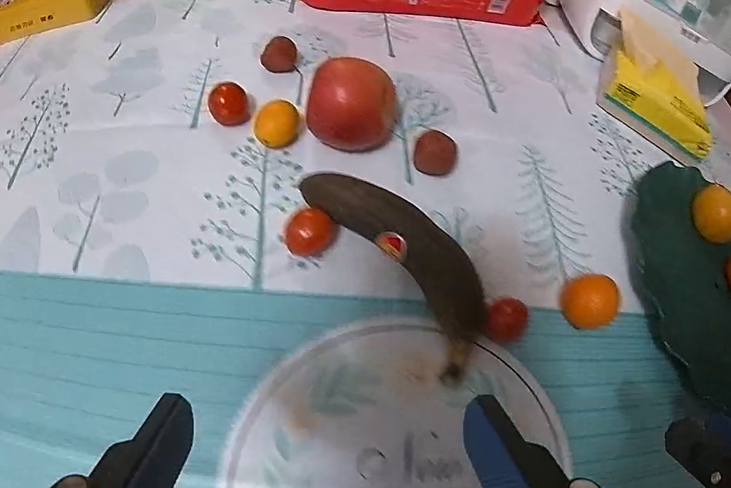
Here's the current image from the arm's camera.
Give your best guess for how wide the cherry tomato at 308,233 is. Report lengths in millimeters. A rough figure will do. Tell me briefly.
I'd say 31 millimeters.
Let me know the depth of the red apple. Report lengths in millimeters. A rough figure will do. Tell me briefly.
260 millimeters from the camera.
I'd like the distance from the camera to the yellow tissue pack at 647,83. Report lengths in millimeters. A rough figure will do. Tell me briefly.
The depth is 304 millimeters.
